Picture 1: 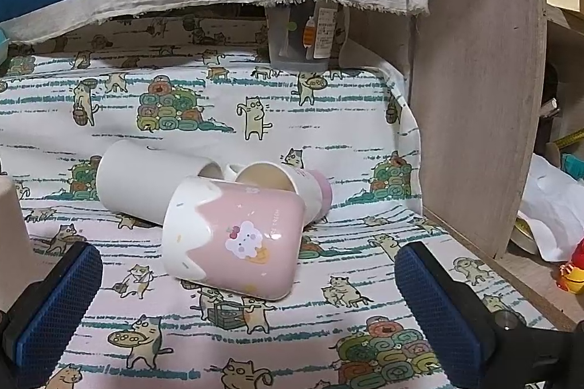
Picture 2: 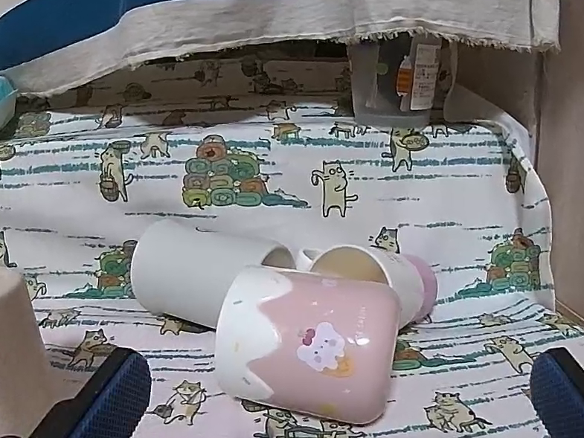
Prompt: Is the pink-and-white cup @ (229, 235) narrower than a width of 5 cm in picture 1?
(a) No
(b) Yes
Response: (a)

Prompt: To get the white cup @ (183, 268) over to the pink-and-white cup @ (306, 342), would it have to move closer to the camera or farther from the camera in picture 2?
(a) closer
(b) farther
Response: (a)

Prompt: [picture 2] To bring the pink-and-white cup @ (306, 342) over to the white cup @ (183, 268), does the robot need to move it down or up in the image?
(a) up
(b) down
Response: (a)

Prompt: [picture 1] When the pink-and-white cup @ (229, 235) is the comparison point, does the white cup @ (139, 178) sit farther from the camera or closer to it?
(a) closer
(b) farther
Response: (b)

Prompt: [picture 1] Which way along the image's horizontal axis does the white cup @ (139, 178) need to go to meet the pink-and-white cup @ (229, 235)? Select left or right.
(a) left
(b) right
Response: (b)

